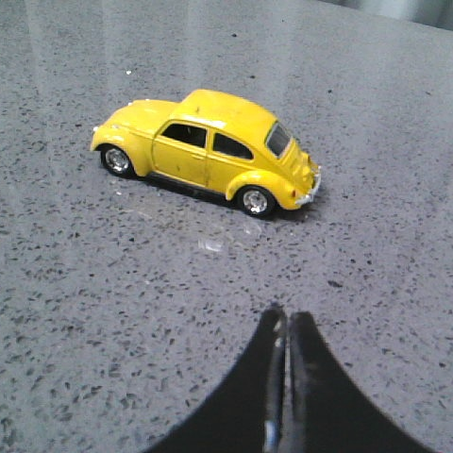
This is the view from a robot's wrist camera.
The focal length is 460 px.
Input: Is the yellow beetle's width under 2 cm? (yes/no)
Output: No.
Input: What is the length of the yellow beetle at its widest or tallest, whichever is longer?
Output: About 10.4 cm.
